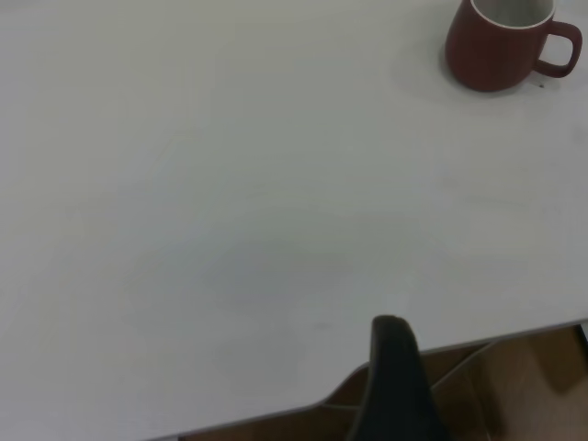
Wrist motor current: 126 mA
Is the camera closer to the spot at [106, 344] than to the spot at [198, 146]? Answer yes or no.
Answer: yes
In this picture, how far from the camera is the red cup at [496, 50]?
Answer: 0.515 m
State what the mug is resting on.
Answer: The white table
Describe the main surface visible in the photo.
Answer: A plain white tabletop
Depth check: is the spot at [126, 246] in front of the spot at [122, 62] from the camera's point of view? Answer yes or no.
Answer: yes
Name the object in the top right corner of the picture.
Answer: It is a dark red mug with a handle.
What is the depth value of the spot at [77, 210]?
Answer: 0.511 m
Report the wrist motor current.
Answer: 126 mA
